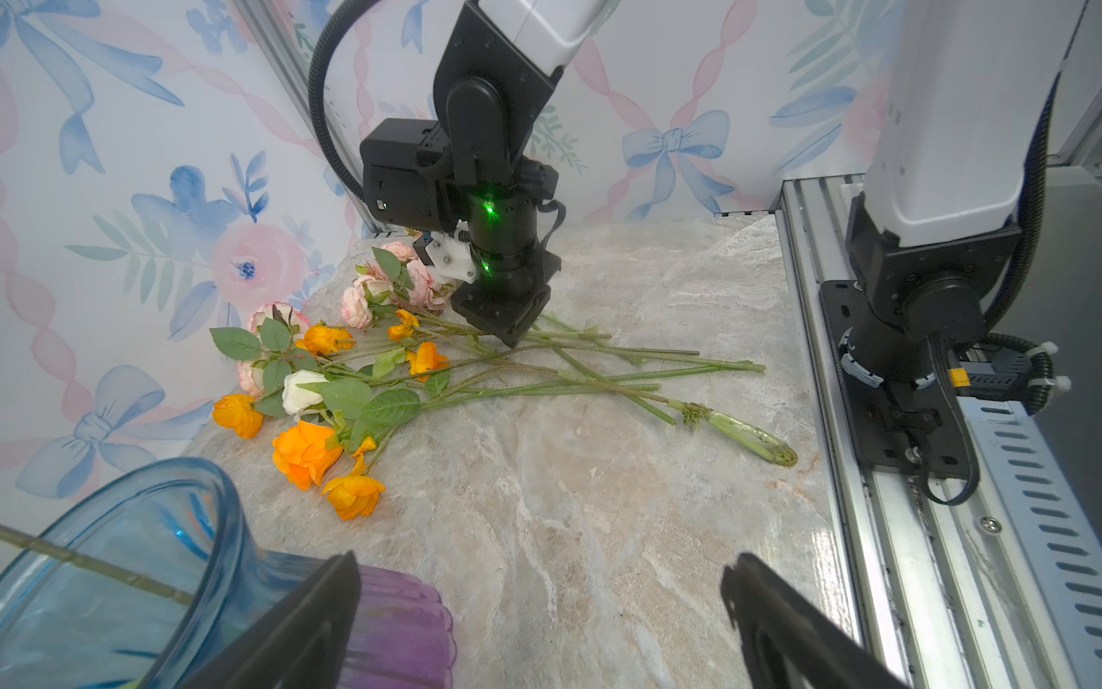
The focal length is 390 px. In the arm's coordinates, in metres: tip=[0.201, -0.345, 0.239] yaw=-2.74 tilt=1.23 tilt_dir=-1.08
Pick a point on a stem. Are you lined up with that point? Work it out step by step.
Stem: pixel (155, 589)
Going straight down, the gripper lands at: (626, 679)
Offset right in the image ≈ -0.183 m
Offset up in the image ≈ 0.019 m
Image right, in the arm's axes = (cos(yaw), sin(yaw)) = (cos(-2.74), sin(-2.74)) = (-0.920, -0.391)
Image up, in the arm's axes = (-sin(yaw), cos(yaw)) = (0.391, -0.920)
Move = offset right * image right + offset up * image up = -0.183 * (-0.920, -0.391) + 0.019 * (0.391, -0.920) = (0.176, 0.054) m
New position = tip + move = (0.201, -0.345) + (0.176, 0.054) = (0.377, -0.291) m
Length of the move = sqrt(0.176^2 + 0.054^2) = 0.184 m
Lined up (within 0.02 m)? 0.184 >= 0.02, so no
